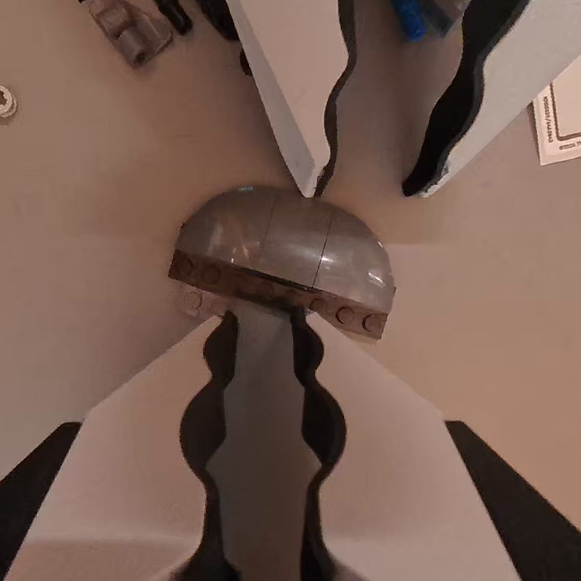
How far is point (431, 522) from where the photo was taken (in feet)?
0.238

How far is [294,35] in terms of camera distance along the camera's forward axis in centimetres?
10.9

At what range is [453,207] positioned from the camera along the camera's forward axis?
16.5cm

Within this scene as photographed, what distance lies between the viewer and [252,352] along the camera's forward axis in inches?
6.25

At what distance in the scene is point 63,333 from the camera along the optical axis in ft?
0.511

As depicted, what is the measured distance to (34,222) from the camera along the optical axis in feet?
0.518

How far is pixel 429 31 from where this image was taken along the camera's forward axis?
0.168m

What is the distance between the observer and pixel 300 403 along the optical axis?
0.158 metres

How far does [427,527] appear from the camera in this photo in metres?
0.072
